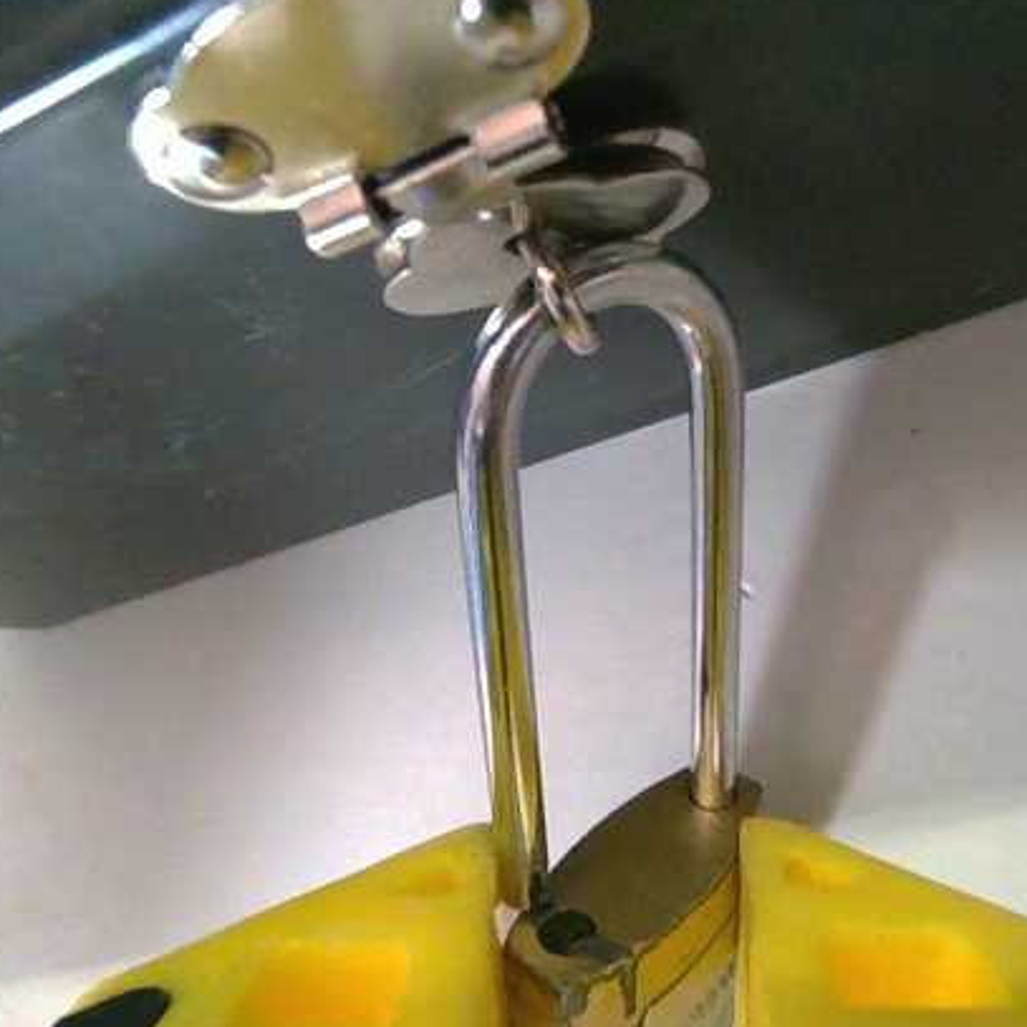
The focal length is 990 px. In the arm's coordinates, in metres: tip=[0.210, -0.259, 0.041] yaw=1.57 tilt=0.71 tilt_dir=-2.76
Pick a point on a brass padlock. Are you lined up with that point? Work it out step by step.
Brass padlock: pixel (647, 914)
Where the gripper would land, going straight down: (627, 872)
Gap right in the image ≈ 0.004 m
Gap up in the image ≈ -0.002 m
Image right, in the arm's axes = (cos(yaw), sin(yaw)) = (cos(1.57), sin(1.57)) = (0.001, 1.000)
Image up, in the arm's axes = (-sin(yaw), cos(yaw)) = (-1.000, 0.001)
Move = gap right * image right + gap up * image up = 0.004 * (0.001, 1.000) + (-0.002) * (-1.000, 0.001) = (0.002, 0.004) m
Target = tip + move = (0.210, -0.259) + (0.002, 0.004) = (0.212, -0.255) m
Distance to move = sqrt(0.002^2 + 0.004^2) = 0.004 m
Lined up (within 0.02 m)? 0.004 < 0.02, so yes
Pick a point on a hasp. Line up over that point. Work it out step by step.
Hasp: pixel (369, 82)
Where the gripper would land, going straight down: (627, 872)
Gap right in the image ≈ 0.004 m
Gap up in the image ≈ 0.047 m
Image right, in the arm's axes = (cos(yaw), sin(yaw)) = (cos(1.57), sin(1.57)) = (0.001, 1.000)
Image up, in the arm's axes = (-sin(yaw), cos(yaw)) = (-1.000, 0.001)
Move = gap right * image right + gap up * image up = 0.004 * (0.001, 1.000) + 0.047 * (-1.000, 0.001) = (-0.047, 0.004) m
Target = tip + move = (0.210, -0.259) + (-0.047, 0.004) = (0.163, -0.255) m
Distance to move = sqrt((-0.047)^2 + 0.004^2) = 0.047 m
Lined up before the move (within 0.02 m)? 0.047 >= 0.02, so no
